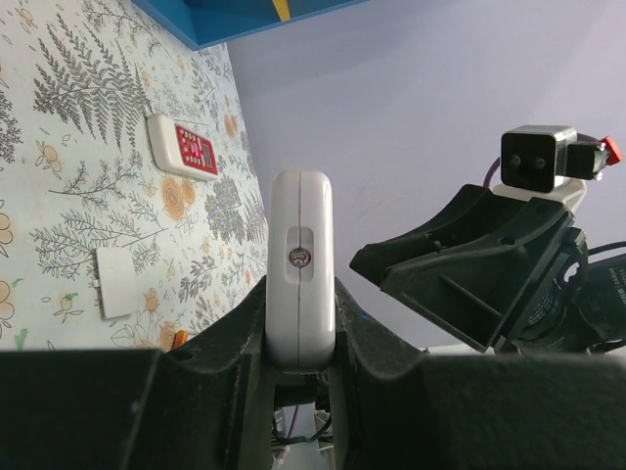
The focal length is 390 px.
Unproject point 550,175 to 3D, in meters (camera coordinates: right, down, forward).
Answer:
(0.164, -0.042, 0.255)

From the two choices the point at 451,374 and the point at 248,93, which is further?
the point at 248,93

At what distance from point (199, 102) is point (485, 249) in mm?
429

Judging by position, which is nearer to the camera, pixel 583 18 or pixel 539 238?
pixel 539 238

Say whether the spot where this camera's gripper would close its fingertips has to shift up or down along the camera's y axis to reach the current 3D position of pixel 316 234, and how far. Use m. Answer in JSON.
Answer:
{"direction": "up", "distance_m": 0.019}

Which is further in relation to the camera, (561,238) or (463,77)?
(463,77)

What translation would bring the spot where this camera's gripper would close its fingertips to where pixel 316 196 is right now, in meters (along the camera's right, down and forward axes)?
(0.004, -0.029, -0.052)

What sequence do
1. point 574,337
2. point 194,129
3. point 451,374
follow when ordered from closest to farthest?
1. point 451,374
2. point 574,337
3. point 194,129

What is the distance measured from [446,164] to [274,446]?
0.583 m

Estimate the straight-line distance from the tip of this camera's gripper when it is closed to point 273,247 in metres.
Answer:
0.058

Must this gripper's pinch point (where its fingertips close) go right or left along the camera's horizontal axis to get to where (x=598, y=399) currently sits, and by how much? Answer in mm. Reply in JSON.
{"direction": "right", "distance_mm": 26}

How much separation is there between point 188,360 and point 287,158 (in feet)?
2.418

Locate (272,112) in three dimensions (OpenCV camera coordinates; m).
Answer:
(-0.067, -0.256, 0.776)

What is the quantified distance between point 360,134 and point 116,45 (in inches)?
20.01

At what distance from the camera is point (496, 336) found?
226 millimetres

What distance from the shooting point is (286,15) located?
49.1 cm

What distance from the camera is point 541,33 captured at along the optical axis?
69.7 cm

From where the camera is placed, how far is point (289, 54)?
0.757 meters

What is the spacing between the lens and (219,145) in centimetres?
56.3

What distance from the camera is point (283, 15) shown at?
1.588 feet

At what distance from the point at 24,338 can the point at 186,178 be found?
26.2 centimetres

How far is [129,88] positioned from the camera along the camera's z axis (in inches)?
13.57

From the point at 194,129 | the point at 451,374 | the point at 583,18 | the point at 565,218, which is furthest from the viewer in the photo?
the point at 583,18

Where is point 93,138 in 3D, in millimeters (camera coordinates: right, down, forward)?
(-157, -74, 281)

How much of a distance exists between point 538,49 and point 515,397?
0.867m

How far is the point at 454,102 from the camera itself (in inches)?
28.86

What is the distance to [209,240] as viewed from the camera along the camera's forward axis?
45.9cm
